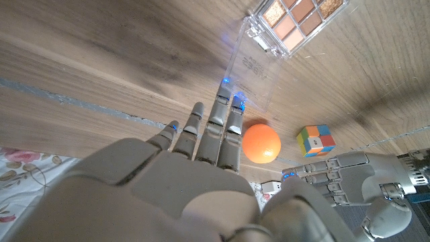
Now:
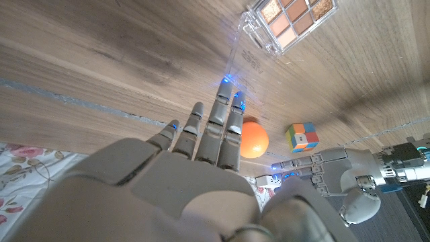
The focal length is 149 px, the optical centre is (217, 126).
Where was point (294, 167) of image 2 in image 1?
[307, 173]
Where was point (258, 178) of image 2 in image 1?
[263, 184]
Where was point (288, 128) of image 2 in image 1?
[300, 130]
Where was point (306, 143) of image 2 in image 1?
[321, 147]
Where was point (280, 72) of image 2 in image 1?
[297, 67]
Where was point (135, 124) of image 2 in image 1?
[136, 126]
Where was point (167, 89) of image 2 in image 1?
[172, 87]
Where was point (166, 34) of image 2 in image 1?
[173, 22]
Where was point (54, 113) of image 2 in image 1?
[50, 115]
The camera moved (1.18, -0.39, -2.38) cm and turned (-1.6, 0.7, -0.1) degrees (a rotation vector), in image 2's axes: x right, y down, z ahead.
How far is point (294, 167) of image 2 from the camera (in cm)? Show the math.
Same point in image 1: (307, 173)
Lens distortion: small
Without the rotation = (307, 173) rotated by (1.6, -0.7, 0.1) degrees = (304, 168)
Disparity in x = 304 - 294 = 10 px
Pixels from centre = 304 - 217 = 87 px
Depth = (focal length × move right - pixels from centre × move ahead) / disparity = (149 × 1.18 - 87 × (-2.38)) / 10 = (175.82 - (-207.06)) / 10 = 382.88 / 10 = 38.3 cm
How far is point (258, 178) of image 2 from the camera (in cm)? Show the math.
Same point in image 1: (263, 184)
Lens distortion: small
Without the rotation = (263, 184) rotated by (1.6, -0.7, 0.1) degrees = (260, 179)
Disparity in x = 260 - 258 = 2 px, too small to triangulate
Depth ≈ 83.5 cm
